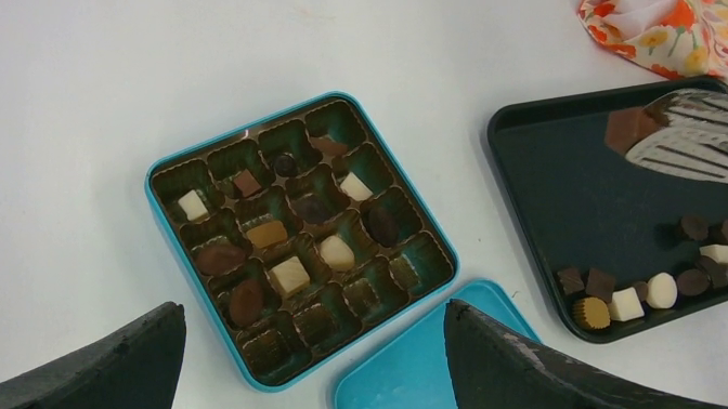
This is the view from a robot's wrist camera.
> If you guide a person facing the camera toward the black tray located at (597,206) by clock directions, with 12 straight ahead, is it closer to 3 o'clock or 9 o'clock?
9 o'clock
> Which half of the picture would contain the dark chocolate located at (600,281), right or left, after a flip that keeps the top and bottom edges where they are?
left
